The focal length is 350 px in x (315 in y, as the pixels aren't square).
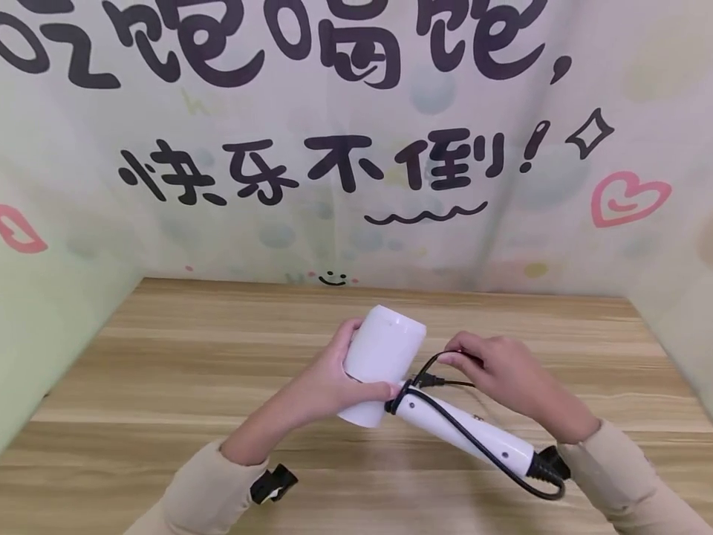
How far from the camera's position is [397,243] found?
628 millimetres

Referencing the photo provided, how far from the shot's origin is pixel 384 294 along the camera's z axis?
2.376 feet

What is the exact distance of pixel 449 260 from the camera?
65.7 cm

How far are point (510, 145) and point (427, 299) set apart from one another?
35.5 centimetres

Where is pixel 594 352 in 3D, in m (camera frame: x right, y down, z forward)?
(0.431, 0.171, 0.599)

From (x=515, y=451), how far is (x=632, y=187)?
0.508 meters

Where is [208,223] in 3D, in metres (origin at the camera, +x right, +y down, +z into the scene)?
(-0.239, -0.080, 0.612)

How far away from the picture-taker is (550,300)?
0.712 m

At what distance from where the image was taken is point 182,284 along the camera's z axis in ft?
2.422

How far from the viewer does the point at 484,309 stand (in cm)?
69.0

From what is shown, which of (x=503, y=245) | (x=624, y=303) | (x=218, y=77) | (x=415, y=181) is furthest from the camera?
(x=624, y=303)

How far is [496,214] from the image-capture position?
0.572m

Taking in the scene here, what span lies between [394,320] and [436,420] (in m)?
0.105

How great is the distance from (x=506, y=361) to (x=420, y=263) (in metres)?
0.362

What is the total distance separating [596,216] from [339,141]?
0.456 metres

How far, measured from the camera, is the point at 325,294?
2.374 ft

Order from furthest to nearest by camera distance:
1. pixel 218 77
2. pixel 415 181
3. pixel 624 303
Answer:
pixel 624 303, pixel 415 181, pixel 218 77

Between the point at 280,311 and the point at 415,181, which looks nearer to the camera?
the point at 415,181

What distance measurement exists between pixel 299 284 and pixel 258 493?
0.464 metres

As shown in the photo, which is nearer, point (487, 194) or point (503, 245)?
point (487, 194)

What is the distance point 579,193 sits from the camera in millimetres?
551

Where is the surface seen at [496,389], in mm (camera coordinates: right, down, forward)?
(132, 128, 322)

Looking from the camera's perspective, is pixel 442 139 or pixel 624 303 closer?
pixel 442 139
